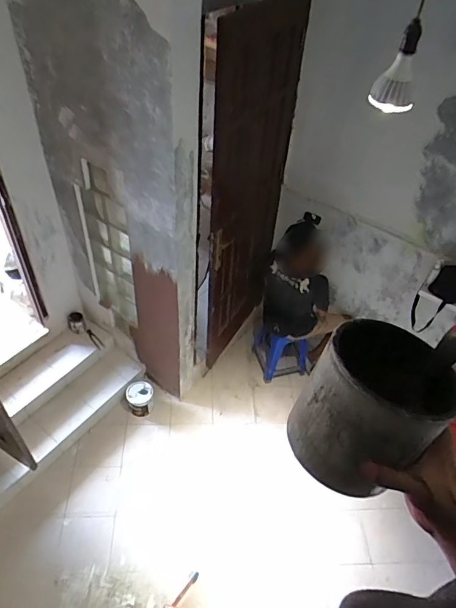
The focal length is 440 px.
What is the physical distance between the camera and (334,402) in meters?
0.398

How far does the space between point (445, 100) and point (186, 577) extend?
2709 millimetres

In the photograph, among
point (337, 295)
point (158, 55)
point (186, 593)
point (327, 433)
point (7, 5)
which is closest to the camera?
point (327, 433)

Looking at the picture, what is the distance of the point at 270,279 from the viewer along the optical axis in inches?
107.47

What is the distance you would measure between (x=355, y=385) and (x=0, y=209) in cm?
271.6

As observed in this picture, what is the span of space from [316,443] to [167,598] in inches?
100.01

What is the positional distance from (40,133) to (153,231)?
0.817 m

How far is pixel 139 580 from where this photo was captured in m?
2.452

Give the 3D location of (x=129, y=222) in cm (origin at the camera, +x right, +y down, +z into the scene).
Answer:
(-52.2, -42.9, 231.7)

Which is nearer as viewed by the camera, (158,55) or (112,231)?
(158,55)

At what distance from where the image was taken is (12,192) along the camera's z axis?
97.27 inches

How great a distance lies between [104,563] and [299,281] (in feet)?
6.522

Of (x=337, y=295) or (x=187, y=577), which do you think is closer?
(x=187, y=577)

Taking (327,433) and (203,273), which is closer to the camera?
(327,433)

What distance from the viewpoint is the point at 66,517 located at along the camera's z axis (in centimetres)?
254.0

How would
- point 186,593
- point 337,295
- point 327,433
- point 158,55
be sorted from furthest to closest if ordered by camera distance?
point 337,295
point 186,593
point 158,55
point 327,433

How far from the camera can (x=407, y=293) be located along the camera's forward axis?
104.44 inches

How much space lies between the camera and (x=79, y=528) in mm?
2525

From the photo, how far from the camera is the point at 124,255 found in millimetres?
2591

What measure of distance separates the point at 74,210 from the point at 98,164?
1.608ft

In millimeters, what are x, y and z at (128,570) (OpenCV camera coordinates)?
(-560, 1504, 2468)

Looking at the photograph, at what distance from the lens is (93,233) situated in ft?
8.843

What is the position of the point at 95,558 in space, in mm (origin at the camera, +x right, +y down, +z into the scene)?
(-752, 1447, 2489)
